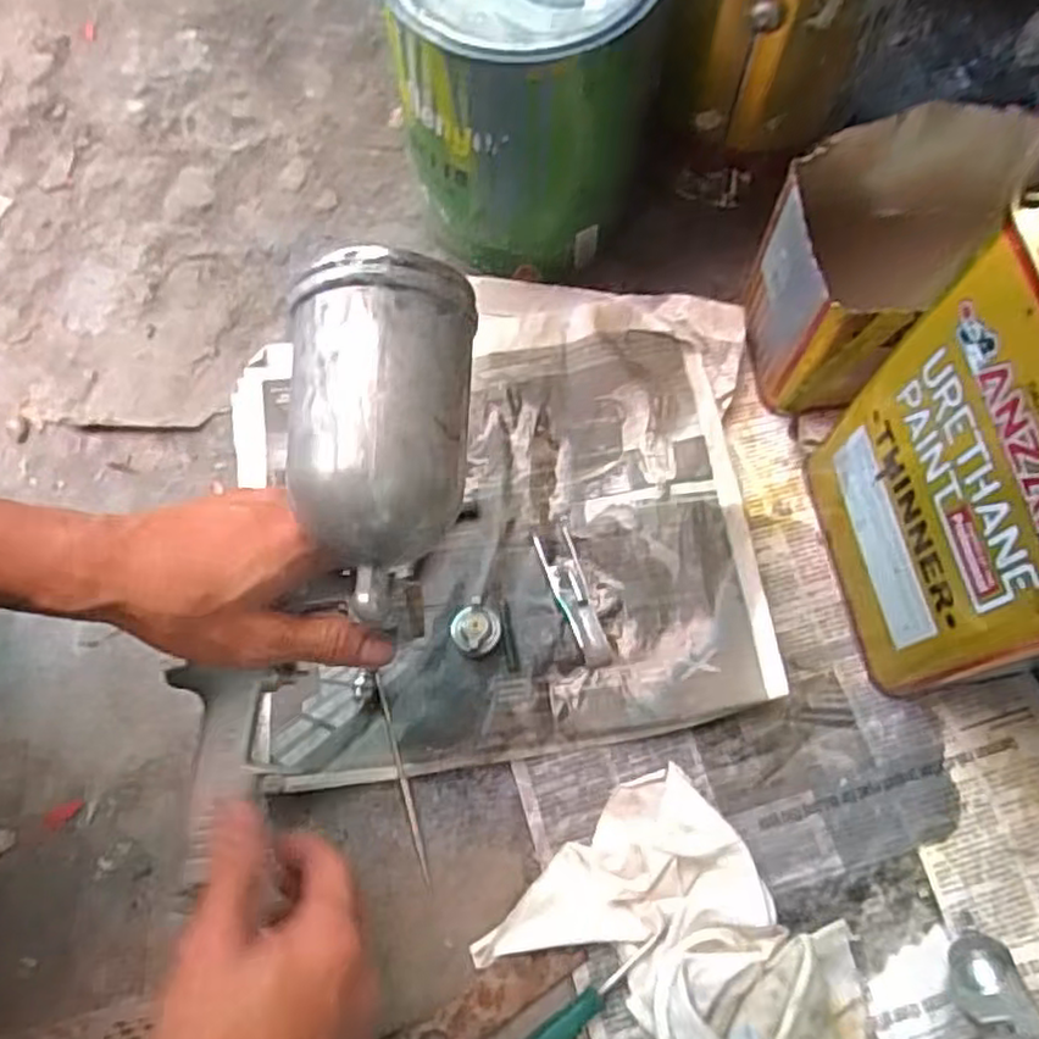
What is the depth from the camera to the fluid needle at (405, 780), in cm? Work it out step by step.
Edges: (376, 673), (429, 885)
True size across the line of sight ≈ 13.0 cm
Size in the image = √((429 − 376)² + (885 − 673)²) = 219 px
Focal length ≈ 820 px
Distance = focal length × true size ÷ size in the image = 820 × 13.0 ÷ 219 = 48.7 cm
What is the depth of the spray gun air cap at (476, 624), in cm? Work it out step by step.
Edges: (456, 648), (498, 611)
True size across the line of sight ≈ 3.5 cm
Size in the image = √((498 − 456)² + (648 − 611)²) = 56 px
Distance = focal length × true size ÷ size in the image = 820 × 3.5 ÷ 56 = 51.2 cm
